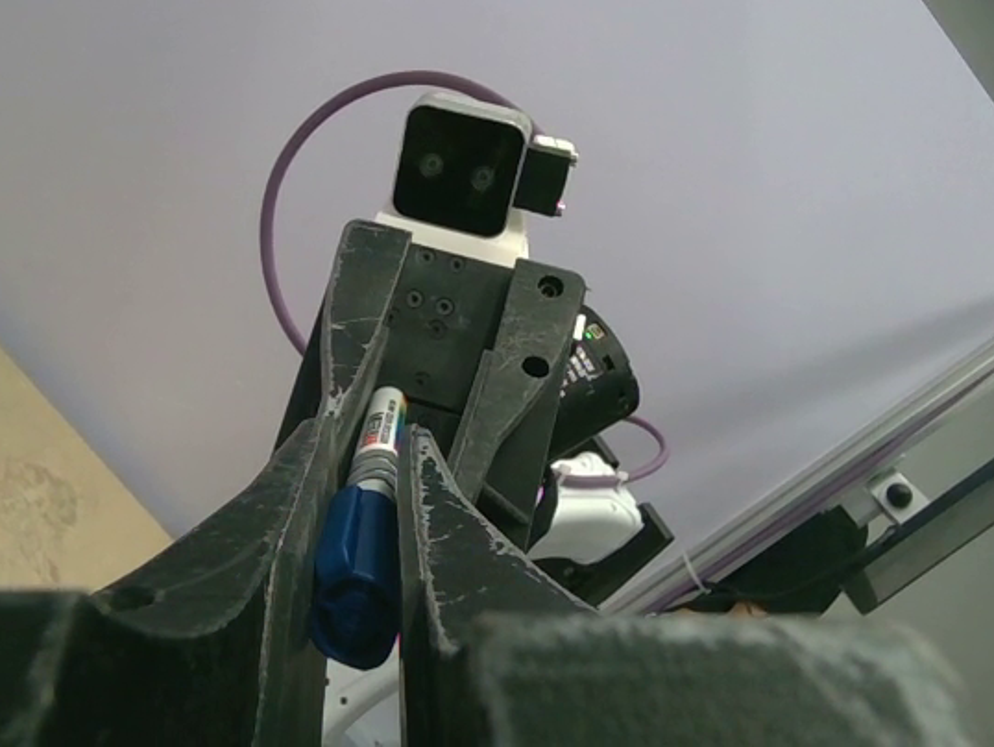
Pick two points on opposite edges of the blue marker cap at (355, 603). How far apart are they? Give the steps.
Real size ~ 2.5 cm
Opposite edges: (355, 487), (355, 668)
Apparent size = 668 - 487 = 181 px
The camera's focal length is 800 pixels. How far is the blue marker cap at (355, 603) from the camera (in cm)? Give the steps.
Distance from the camera = focal length * real size / apparent size = 800 * 2.5 / 181 = 11.0 cm
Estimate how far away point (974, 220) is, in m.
0.769
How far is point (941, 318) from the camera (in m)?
0.788
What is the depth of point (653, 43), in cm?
76.6
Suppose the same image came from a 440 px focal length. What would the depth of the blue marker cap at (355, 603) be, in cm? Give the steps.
Distance from the camera = focal length * real size / apparent size = 440 * 2.5 / 181 = 6.1 cm
